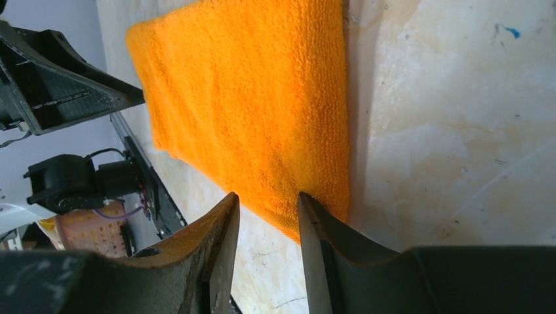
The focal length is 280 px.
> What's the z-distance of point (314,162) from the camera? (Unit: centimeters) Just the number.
13.4
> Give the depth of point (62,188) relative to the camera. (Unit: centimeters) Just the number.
41.2
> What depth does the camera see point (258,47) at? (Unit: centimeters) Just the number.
14.6
